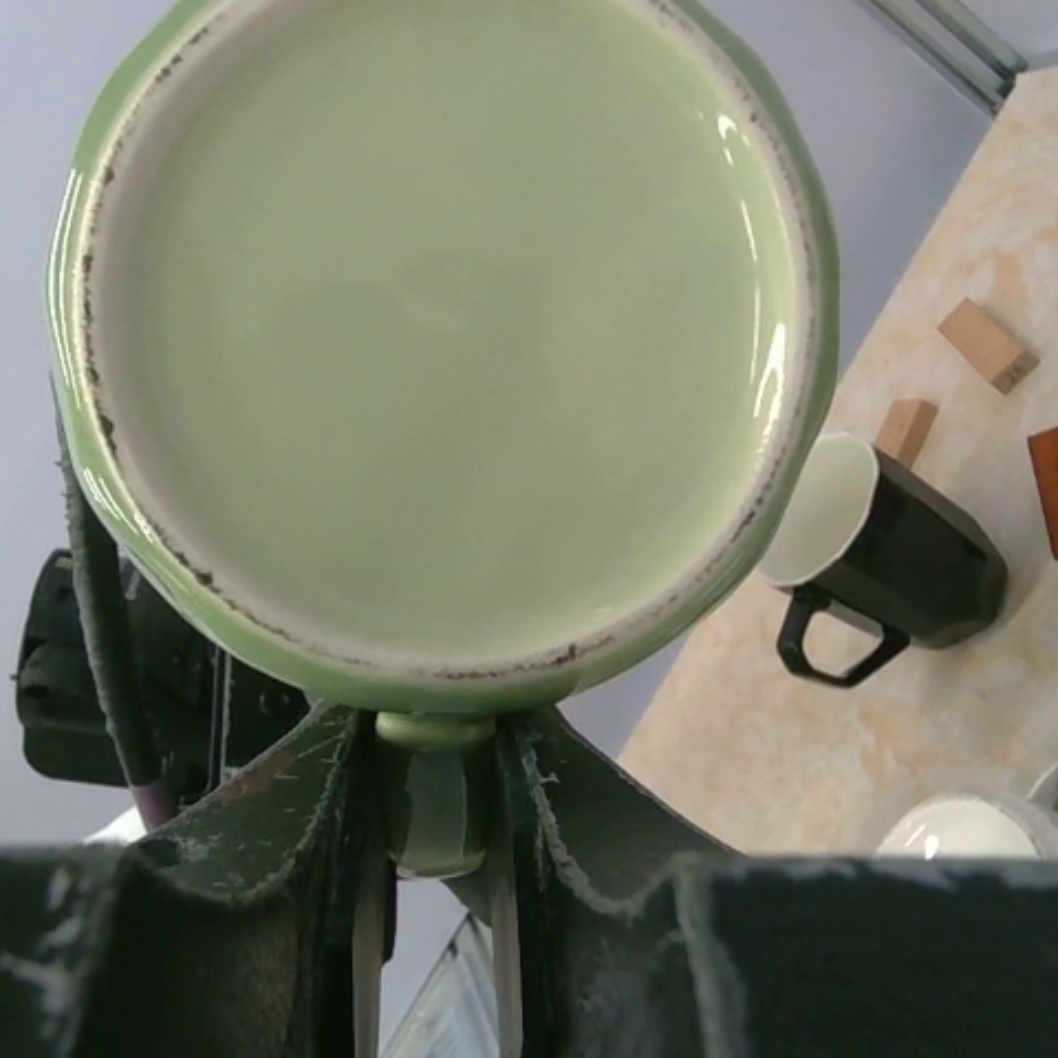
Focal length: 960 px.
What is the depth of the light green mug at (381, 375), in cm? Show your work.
Real size ≈ 7.3 cm
Endpoints: (56, 375), (832, 375)
Size in the image = 832 − 56 = 776 px
Distance = focal length × real size / size in the image = 960 × 7.3 / 776 = 9.0 cm
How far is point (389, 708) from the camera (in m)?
0.097
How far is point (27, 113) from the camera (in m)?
0.575
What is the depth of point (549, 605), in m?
0.093
